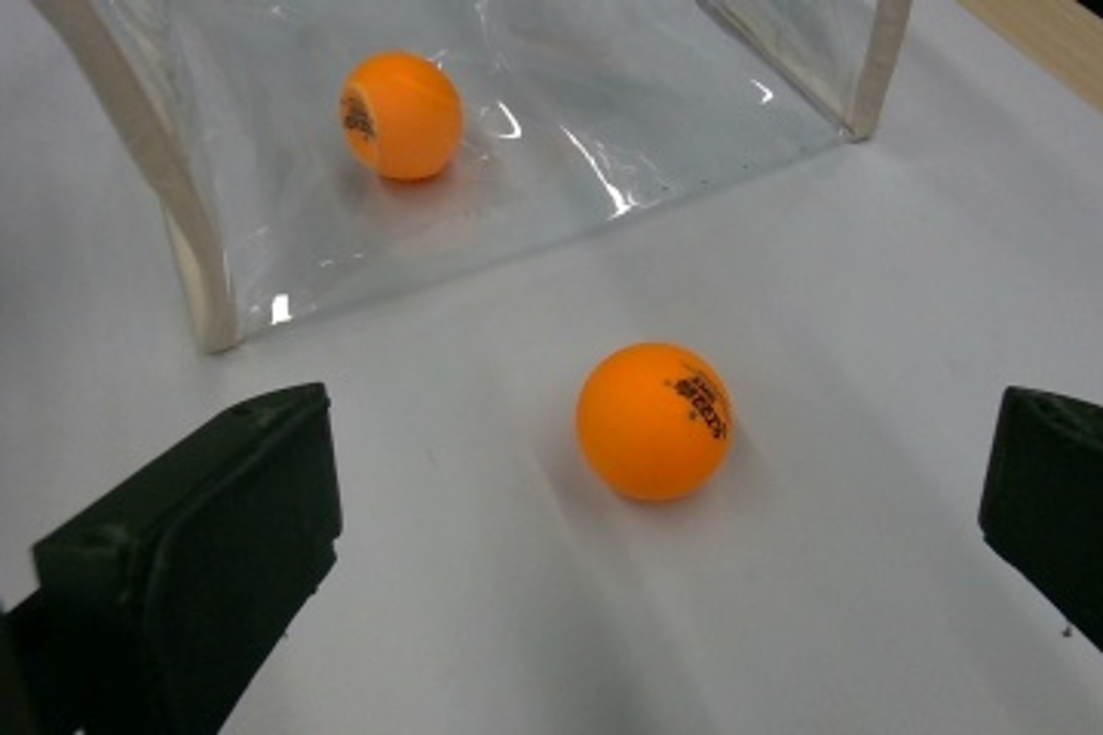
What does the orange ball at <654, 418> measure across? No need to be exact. 4 centimeters.
